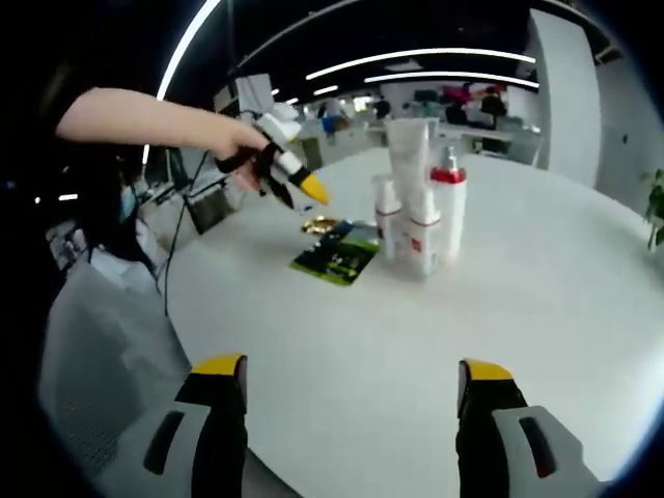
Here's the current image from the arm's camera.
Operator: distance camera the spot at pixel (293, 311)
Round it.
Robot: Approx. 26 centimetres.
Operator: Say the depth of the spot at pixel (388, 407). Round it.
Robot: Approx. 15 centimetres.
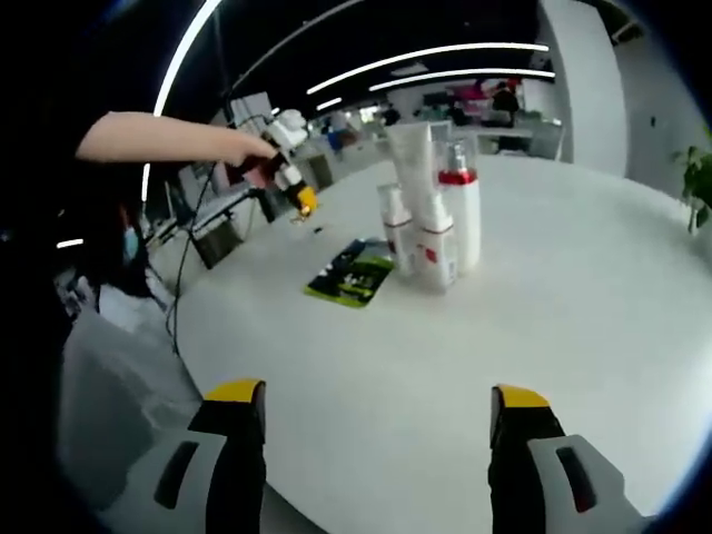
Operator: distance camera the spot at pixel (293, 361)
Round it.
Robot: Approx. 24 centimetres.
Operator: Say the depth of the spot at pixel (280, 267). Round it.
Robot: Approx. 42 centimetres.
